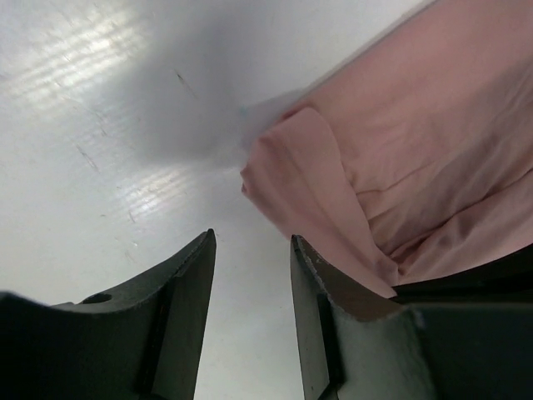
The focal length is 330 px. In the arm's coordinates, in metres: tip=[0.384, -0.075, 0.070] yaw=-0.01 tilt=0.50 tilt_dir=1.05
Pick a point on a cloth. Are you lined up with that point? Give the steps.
Cloth: at (398, 167)
Going straight down, the gripper lands at: (230, 188)
Offset right in the picture ≈ 0.115 m
Offset up in the picture ≈ 0.007 m
Picture right, in the arm's axes = (cos(yaw), sin(yaw)) = (cos(-0.01), sin(-0.01)) = (1.000, -0.010)
Picture up, in the arm's axes = (-sin(yaw), cos(yaw)) = (0.010, 1.000)
Move = offset right × picture right + offset up × picture up = 0.115 × (1.000, -0.010) + 0.007 × (0.010, 1.000) = (0.115, 0.006) m
Goal = tip + move = (0.384, -0.075) + (0.115, 0.006) = (0.499, -0.069) m
Length of the move = √(0.115² + 0.006²) = 0.115 m
Lined up (within 0.02 m)? 0.115 ≥ 0.02, so no
